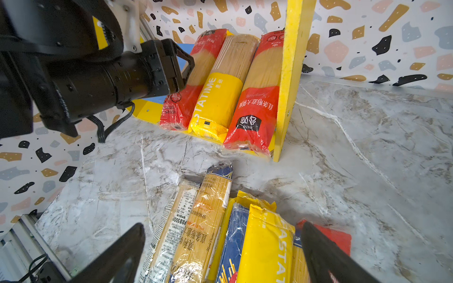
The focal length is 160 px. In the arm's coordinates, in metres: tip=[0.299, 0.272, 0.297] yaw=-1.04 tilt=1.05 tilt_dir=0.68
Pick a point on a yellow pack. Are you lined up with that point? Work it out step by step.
Yellow pack: pixel (266, 258)
Where the gripper would land, going straight down: (252, 240)
Gap right in the picture ≈ 0.020 m
Gap up in the picture ≈ -0.023 m
Picture right, in the arm's axes = (cos(yaw), sin(yaw)) = (cos(-1.04), sin(-1.04)) = (0.506, -0.862)
Picture up, in the arm's axes = (-sin(yaw), cos(yaw)) = (0.862, 0.506)
Move = gap right * picture right + gap up * picture up = 0.020 * (0.506, -0.862) + (-0.023) * (0.862, 0.506) = (-0.010, -0.029) m
Goal = tip + move = (0.299, 0.272) + (-0.010, -0.029) = (0.289, 0.243) m
Distance to move = sqrt((-0.010)^2 + (-0.029)^2) = 0.031 m
Lined up (within 0.02 m)? 0.031 >= 0.02, so no
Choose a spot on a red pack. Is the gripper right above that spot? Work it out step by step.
Red pack: pixel (180, 102)
Where the gripper would land, going straight down: (252, 240)
Gap right in the picture ≈ -0.098 m
Gap up in the picture ≈ 0.200 m
Picture right, in the arm's axes = (cos(yaw), sin(yaw)) = (cos(-1.04), sin(-1.04)) = (0.506, -0.862)
Picture up, in the arm's axes = (-sin(yaw), cos(yaw)) = (0.862, 0.506)
Move = gap right * picture right + gap up * picture up = -0.098 * (0.506, -0.862) + 0.200 * (0.862, 0.506) = (0.123, 0.186) m
Goal = tip + move = (0.299, 0.272) + (0.123, 0.186) = (0.422, 0.458) m
Distance to move = sqrt(0.123^2 + 0.186^2) = 0.223 m
Lined up (within 0.02 m)? 0.223 >= 0.02, so no
